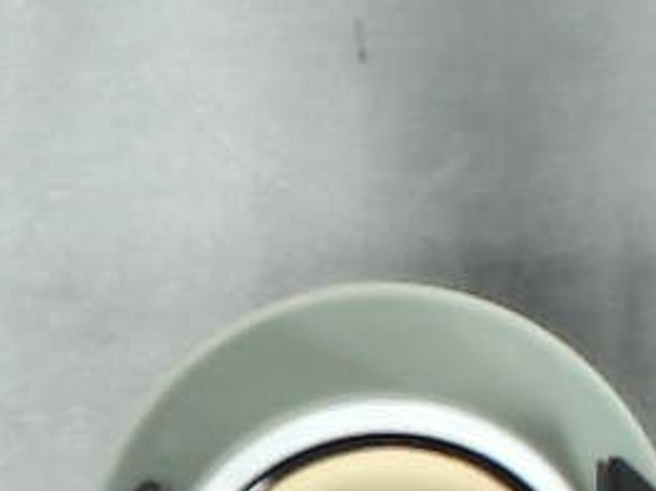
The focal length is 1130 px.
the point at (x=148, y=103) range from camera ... 41 centimeters.
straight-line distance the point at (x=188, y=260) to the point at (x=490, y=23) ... 14 centimeters.
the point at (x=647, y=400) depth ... 38 centimeters.
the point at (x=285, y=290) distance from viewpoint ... 39 centimeters.
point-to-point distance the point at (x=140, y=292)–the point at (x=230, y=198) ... 5 centimeters.
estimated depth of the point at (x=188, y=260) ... 40 centimeters.
